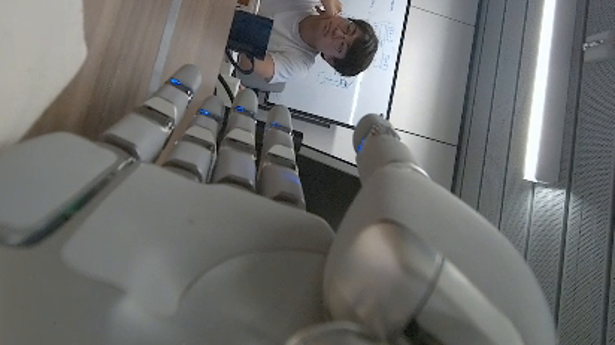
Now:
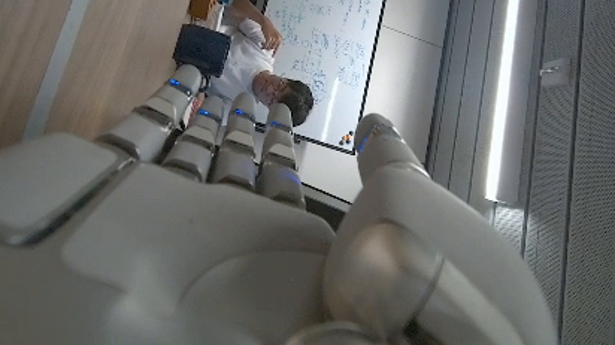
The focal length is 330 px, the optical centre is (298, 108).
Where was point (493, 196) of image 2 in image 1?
[532, 176]
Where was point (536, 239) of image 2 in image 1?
[579, 222]
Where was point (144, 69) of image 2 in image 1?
[211, 49]
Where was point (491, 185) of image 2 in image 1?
[530, 165]
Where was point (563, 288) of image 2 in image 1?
[609, 269]
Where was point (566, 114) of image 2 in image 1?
[613, 89]
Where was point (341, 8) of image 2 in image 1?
out of view
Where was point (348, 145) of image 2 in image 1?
hidden
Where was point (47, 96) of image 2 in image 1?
[159, 67]
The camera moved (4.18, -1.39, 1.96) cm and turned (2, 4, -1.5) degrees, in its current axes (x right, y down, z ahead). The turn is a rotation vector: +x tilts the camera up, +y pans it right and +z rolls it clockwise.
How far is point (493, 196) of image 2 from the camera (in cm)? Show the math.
Same point in image 1: (532, 176)
Lens distortion: small, but non-square pixels can throw off triangulation
Estimated depth ≈ 165.0 cm
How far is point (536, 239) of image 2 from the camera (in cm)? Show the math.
Same point in image 1: (579, 222)
Lens distortion: small, but non-square pixels can throw off triangulation
Estimated depth ≈ 149.1 cm
